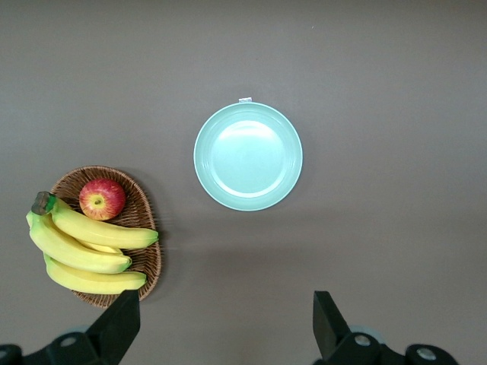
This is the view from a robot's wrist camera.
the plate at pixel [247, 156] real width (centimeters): 19.7
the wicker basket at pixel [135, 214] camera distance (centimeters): 56.0
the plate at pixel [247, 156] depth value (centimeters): 54.9
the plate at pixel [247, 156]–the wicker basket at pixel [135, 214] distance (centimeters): 24.0
